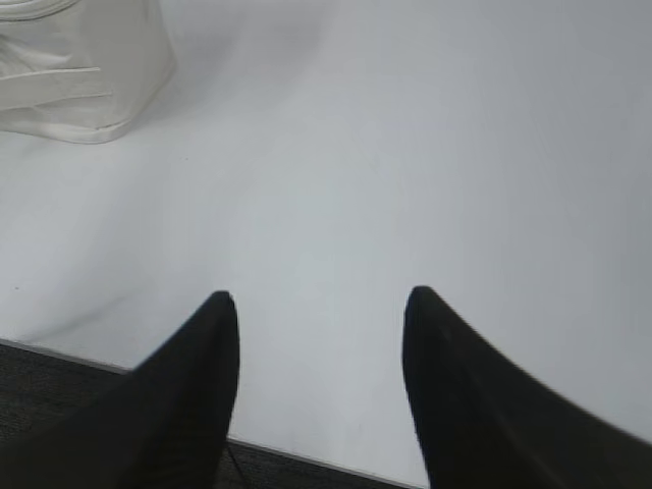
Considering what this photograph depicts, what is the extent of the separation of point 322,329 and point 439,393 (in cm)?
25.9

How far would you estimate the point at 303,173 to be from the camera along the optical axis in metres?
0.423

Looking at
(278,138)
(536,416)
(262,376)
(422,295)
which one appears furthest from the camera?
(278,138)

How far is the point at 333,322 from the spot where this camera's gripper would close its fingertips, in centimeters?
23.3

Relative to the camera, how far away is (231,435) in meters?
0.310

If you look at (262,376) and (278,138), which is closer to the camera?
(262,376)

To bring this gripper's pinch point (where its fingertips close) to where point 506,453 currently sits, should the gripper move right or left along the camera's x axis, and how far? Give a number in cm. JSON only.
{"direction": "right", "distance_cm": 2.3}

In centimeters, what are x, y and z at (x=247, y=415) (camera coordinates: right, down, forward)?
(-5.1, 11.9, 31.6)

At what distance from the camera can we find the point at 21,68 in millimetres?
369

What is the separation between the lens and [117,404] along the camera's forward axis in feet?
0.243

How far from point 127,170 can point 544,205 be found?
0.345 meters

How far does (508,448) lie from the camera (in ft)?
0.202

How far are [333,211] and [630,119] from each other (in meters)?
0.292

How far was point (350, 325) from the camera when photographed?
0.349 m

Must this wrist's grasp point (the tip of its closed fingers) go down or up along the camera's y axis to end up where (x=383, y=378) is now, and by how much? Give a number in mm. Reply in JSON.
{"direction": "down", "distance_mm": 75}

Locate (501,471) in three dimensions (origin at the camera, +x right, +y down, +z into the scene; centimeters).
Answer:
(2.1, 3.0, 6.2)

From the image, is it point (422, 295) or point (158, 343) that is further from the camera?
point (158, 343)

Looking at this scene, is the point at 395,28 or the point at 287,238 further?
the point at 395,28

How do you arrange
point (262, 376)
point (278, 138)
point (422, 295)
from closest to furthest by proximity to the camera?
point (422, 295)
point (262, 376)
point (278, 138)

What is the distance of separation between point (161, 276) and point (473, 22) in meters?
0.414

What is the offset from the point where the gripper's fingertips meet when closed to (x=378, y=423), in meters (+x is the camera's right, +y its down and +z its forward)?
(0.033, 0.098, 0.193)

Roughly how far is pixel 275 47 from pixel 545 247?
12.73 inches

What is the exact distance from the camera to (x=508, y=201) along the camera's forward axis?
1.345ft

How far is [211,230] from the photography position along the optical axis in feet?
1.281

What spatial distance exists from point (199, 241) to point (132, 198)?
7.2cm

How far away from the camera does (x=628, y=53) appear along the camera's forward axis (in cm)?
51.4

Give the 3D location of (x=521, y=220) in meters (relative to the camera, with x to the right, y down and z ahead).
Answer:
(0.153, -0.004, 0.399)
